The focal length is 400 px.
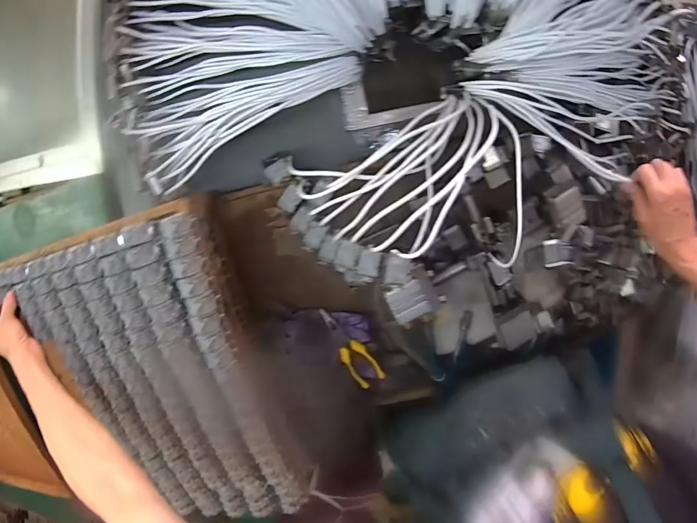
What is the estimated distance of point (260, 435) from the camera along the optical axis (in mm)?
500

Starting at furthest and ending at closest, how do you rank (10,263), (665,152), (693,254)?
1. (665,152)
2. (10,263)
3. (693,254)

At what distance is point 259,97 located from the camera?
0.46 metres

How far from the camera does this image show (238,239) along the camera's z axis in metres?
0.55

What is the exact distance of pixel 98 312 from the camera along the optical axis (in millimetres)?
436

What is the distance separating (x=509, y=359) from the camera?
58.7 centimetres

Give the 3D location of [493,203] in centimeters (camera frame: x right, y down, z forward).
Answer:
(20.8, -8.0, 54.0)

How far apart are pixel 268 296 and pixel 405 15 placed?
1.550 ft

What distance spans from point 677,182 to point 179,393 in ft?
2.23

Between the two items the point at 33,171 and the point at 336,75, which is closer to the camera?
the point at 336,75

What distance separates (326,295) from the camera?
598 mm

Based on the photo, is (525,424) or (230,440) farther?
(230,440)

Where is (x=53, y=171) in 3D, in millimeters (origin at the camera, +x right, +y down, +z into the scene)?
(-504, -137, 530)

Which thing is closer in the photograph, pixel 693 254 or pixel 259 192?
pixel 693 254

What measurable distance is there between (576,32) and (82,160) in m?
0.75

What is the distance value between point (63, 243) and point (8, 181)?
295 mm

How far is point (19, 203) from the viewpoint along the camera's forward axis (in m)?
0.53

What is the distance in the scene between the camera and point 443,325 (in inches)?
21.16

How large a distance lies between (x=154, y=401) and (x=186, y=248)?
0.756 feet

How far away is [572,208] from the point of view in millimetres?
479

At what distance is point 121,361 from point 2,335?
197mm

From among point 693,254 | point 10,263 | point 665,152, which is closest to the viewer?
point 693,254

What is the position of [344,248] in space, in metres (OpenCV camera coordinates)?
(-0.005, -0.015, 0.474)
